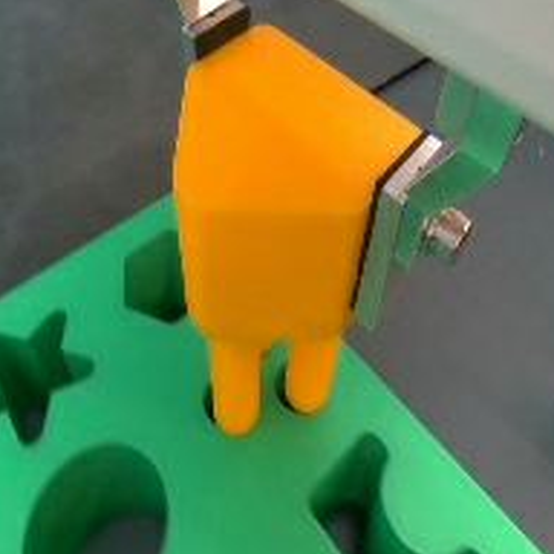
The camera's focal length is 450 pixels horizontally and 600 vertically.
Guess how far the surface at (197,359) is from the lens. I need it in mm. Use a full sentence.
The range from the camera to the surface at (197,359) is 207 mm.
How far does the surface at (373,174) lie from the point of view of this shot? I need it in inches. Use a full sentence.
The camera sees the surface at (373,174) at a depth of 4.5 in.
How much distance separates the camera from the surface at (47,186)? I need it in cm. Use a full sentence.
From the lens, the surface at (47,186) is about 29.1 cm away.
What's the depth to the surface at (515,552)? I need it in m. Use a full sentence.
The surface at (515,552) lies at roughly 0.165 m from the camera.
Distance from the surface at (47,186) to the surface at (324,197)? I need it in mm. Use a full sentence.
A straight line from the surface at (324,197) to the surface at (47,186) would be 243 mm long.
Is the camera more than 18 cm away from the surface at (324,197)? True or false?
false
